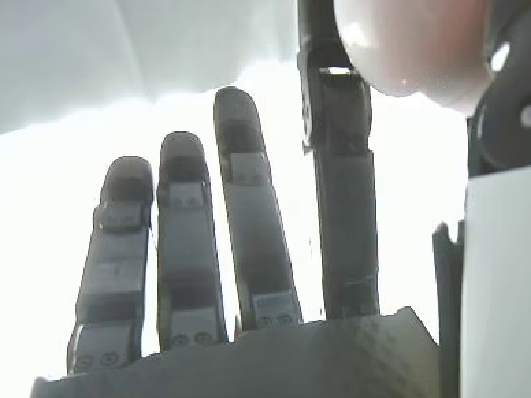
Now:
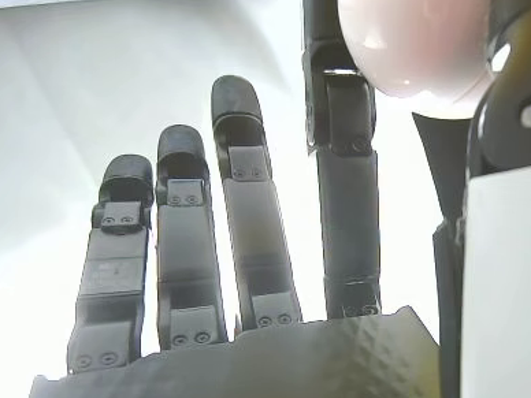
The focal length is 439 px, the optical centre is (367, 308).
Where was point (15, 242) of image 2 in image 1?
[46, 120]
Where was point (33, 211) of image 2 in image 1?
[70, 90]
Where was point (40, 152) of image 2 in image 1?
[86, 29]
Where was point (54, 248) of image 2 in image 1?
[85, 135]
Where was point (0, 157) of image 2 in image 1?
[44, 24]
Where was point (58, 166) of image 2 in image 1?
[102, 48]
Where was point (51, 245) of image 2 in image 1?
[83, 132]
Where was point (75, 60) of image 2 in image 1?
out of view
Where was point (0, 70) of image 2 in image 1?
out of view
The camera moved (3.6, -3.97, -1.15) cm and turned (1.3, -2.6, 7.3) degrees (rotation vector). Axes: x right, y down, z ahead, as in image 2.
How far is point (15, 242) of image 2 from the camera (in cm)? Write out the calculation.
In image 1: (46, 120)
Lens distortion: too large to triangulate
Depth by eye ≈ 27.6 cm
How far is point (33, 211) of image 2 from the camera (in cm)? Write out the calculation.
In image 1: (70, 90)
Lens distortion: too large to triangulate
Depth by eye ≈ 28.1 cm
